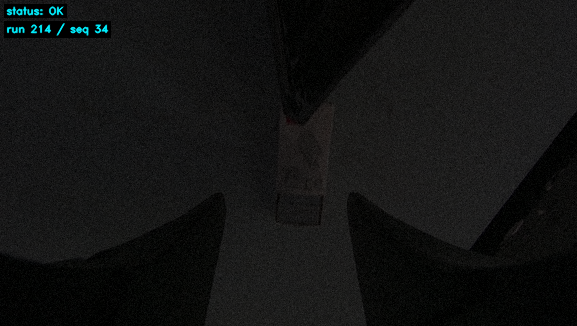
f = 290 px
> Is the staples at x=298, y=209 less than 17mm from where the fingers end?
no
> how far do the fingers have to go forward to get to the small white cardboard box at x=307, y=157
approx. 32mm
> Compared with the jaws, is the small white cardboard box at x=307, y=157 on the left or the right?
right
